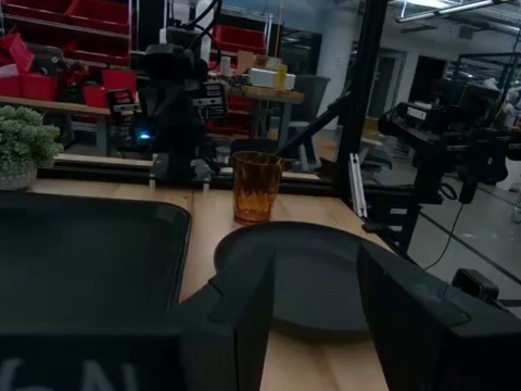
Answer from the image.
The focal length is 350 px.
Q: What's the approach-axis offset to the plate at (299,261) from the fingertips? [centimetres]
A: ~34.3 centimetres
